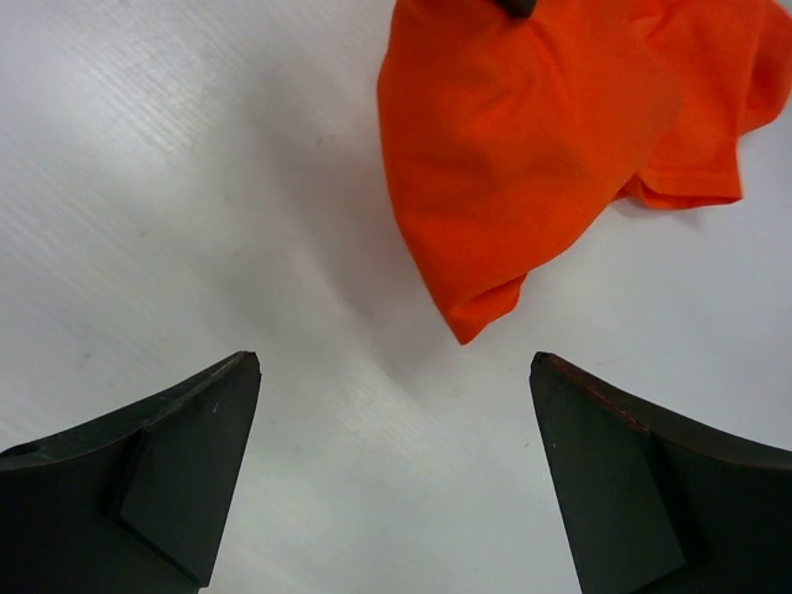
What is the forward (approach-axis) distance from the jaw tips to the cloth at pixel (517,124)?
[A] 11.0 cm
[B] 2.8 cm
[C] 5.6 cm
C
L/R offset to the cloth from the tips?
[A] 3.8 cm right
[B] 3.8 cm left
A
